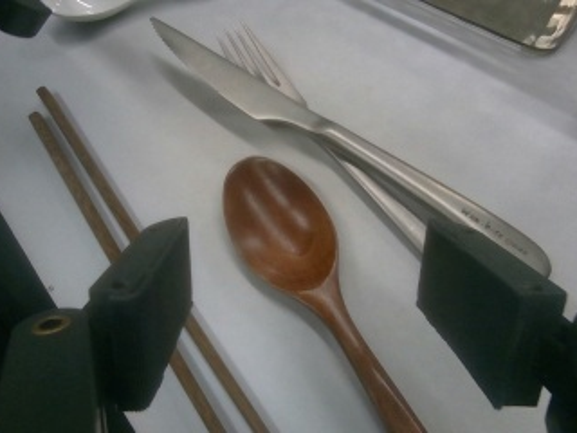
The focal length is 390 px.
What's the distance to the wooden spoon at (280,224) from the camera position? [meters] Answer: 0.163 meters
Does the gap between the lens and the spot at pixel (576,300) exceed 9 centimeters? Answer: yes
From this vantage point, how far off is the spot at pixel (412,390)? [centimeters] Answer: 14.5 centimeters
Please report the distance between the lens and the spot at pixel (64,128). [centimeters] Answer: 22.0 centimeters
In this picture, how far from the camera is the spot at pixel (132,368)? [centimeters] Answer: 6.7 centimeters
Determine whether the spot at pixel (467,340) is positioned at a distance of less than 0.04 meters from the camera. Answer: no
